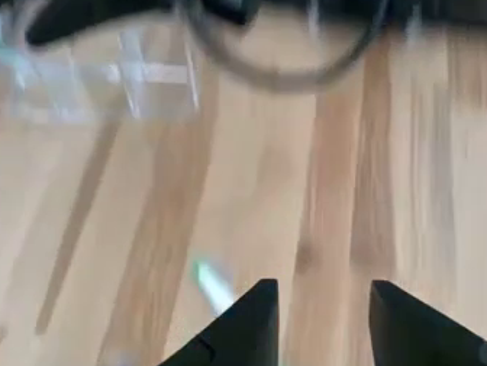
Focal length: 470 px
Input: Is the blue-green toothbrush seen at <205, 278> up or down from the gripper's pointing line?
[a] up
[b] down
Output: b
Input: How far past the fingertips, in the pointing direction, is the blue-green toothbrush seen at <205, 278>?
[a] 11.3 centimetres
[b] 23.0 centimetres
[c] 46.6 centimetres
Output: b
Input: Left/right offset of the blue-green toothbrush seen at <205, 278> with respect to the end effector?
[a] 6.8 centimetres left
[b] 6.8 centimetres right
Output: a
